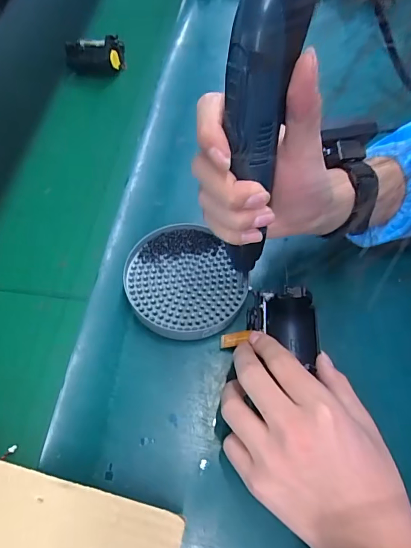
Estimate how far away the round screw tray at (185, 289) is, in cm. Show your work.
Edge pixels: (122, 282), (248, 282)
Real span ≈ 11.7 cm
Span in pixels = 248 - 122 = 126 px
Focal length ≈ 400 px
Distance from the camera = focal length * real span / span in pixels = 400 * 11.7 / 126 = 37.1 cm
